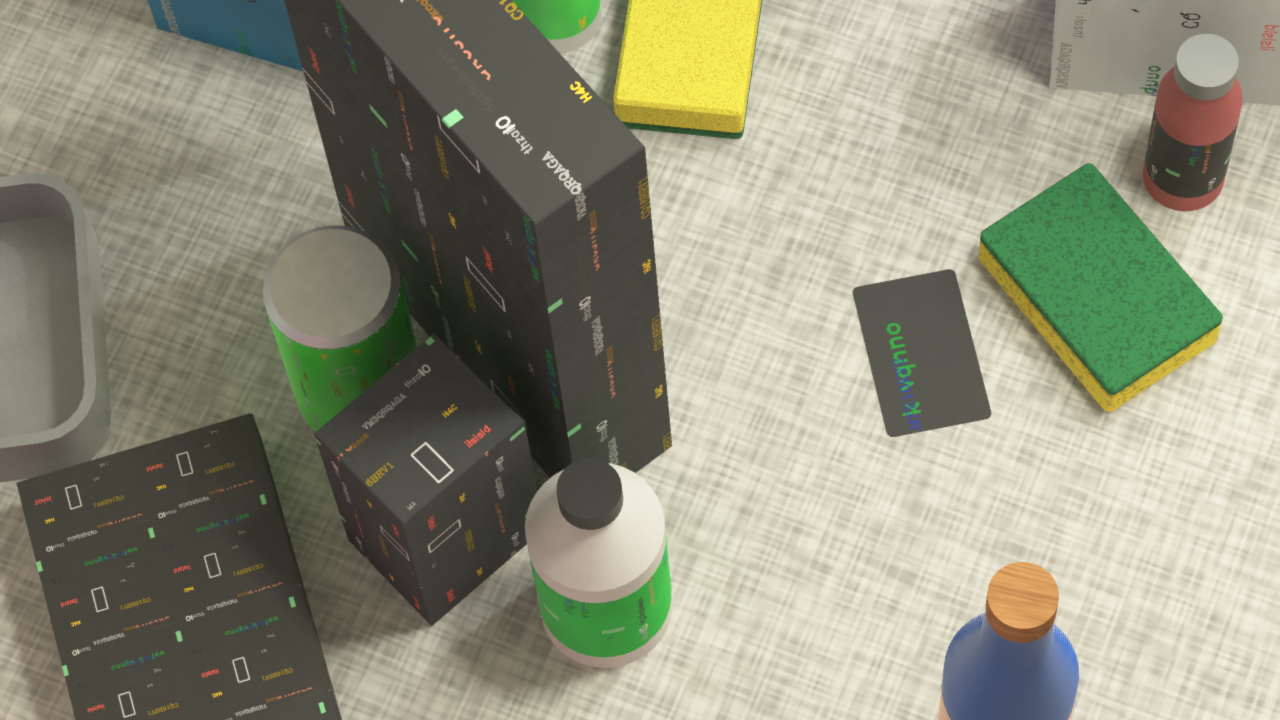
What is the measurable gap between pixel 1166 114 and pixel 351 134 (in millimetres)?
405

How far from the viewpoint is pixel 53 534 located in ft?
5.496

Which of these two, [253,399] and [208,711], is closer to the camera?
[208,711]

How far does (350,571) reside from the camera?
1.697 m

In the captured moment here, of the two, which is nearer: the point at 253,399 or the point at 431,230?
the point at 431,230

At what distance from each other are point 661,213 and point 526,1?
0.131 metres

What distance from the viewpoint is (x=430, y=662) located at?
5.495 ft

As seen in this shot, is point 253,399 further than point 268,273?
Yes

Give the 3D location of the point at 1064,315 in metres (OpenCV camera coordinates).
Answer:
(0.213, -0.022, 1.709)

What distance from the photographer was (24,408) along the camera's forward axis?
1.740 meters

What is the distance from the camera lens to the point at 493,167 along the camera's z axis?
4.703 ft

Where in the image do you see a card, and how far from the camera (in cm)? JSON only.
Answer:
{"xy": [921, 353], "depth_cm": 173.3}

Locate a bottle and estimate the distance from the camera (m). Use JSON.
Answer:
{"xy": [1012, 654], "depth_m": 1.452}

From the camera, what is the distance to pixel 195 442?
1693 mm

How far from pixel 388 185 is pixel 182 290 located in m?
0.202

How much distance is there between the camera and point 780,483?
170.7cm

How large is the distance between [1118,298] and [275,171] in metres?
0.445

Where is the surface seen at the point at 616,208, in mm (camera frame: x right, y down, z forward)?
(-10, -65, 1462)

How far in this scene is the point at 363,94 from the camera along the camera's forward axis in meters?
1.539
